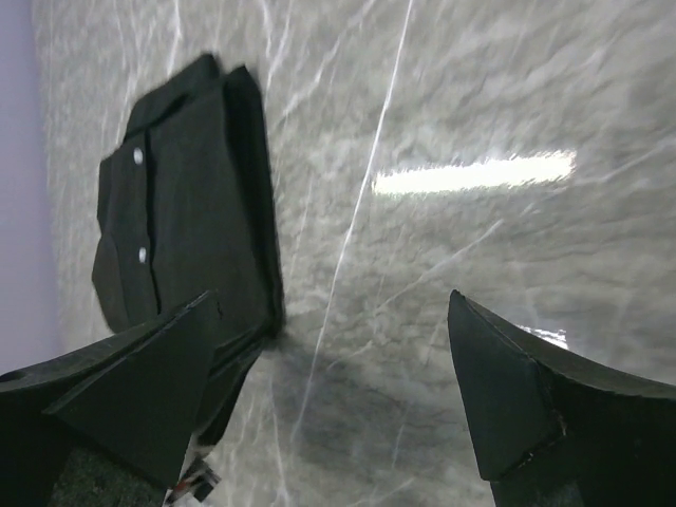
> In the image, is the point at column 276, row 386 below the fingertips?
Yes
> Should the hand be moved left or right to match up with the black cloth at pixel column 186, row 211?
Left
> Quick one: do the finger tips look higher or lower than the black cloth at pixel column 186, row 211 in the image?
Lower
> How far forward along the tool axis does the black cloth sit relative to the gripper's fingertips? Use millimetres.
Approximately 148 mm
